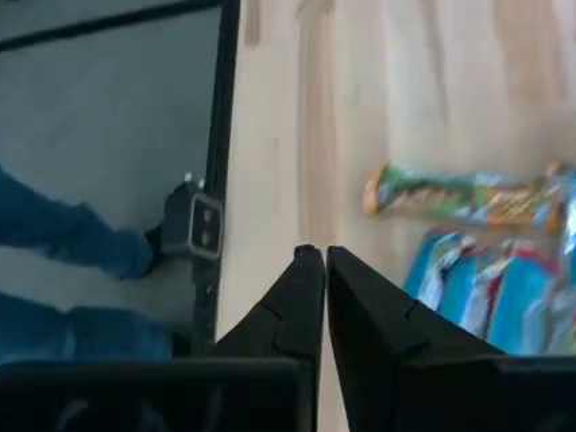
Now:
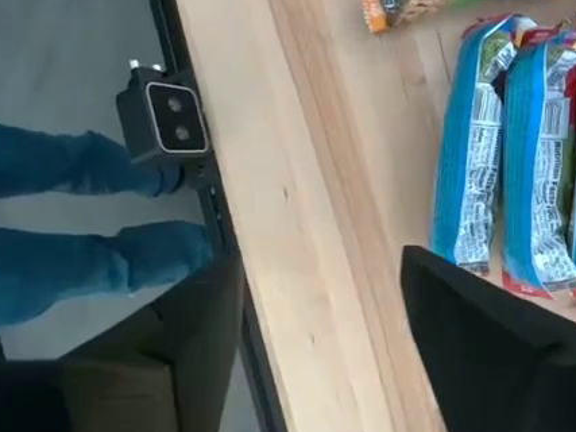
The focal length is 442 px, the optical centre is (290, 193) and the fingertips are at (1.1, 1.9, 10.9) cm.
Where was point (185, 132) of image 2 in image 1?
[208, 239]
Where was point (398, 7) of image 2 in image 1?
[387, 202]
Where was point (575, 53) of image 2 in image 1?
[494, 270]
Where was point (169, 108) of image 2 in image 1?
[202, 219]
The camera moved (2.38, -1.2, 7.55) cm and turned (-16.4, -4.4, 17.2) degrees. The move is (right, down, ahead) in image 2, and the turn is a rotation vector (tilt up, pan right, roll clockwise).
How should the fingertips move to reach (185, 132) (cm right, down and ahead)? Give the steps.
Same point in image 1: (208, 239)
Lens distortion: small
Without the rotation = (208, 239) rotated by (16.4, 4.4, -17.2) degrees = (240, 131)
Disparity in x = 240 − 185 = 55 px
Pixels from centre = 240 − 290 = -50 px
Depth = (focal length × move right − pixels from centre × move ahead) ÷ disparity = (442 × 2.38 − (-50) × 7.55) ÷ 55 = (1051.96 − (-377.5)) ÷ 55 = 1429.46 ÷ 55 = 26.0 cm
Right of the camera = (x − centre x) × depth ÷ focal length = (185 − 290) × 26.0 ÷ 442 = -6.2 cm
Down from the camera = (y − centre y) × depth ÷ focal length = (132 − 193) × 26.0 ÷ 442 = -3.6 cm
From the fingertips = (right, down, depth) − fingertips = (-6.2, -3.6, 26.0) − (1.1, 1.9, 10.9) = (-7.3, -5.5, 15.1) cm
If I closed now, would that point be between the fingertips? no
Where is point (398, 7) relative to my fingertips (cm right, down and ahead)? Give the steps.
Same point in image 1: (387, 202)
Lens distortion: small
Without the rotation = (387, 202) rotated by (16.4, 4.4, -17.2) degrees = (407, 36)
Disparity in y = 36 − 7 = 29 px
Pixels from centre = 36 − 193 = -157 px
Depth = (focal length × move down − pixels from centre × move ahead) ÷ disparity = (442 × (-1.2) − (-157) × 7.55) ÷ 29 = (-530.4 − (-1185.35)) ÷ 29 = 654.95 ÷ 29 = 22.6 cm
Right of the camera = (x − centre x) × depth ÷ focal length = (398 − 290) × 22.6 ÷ 442 = 5.5 cm
Down from the camera = (y − centre y) × depth ÷ focal length = (7 − 193) × 22.6 ÷ 442 = -9.5 cm
From the fingertips = (right, down, depth) − fingertips = (5.5, -9.5, 22.6) − (1.1, 1.9, 10.9) = (4.4, -11.4, 11.7) cm
If I closed now, would that point be between the fingertips? no
